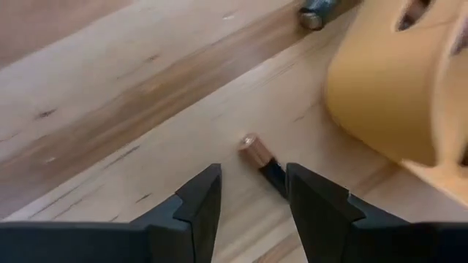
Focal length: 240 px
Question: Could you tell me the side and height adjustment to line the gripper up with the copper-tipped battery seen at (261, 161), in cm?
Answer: right by 0.2 cm / up by 0.6 cm

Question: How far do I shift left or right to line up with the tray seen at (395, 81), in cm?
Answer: right by 3.9 cm

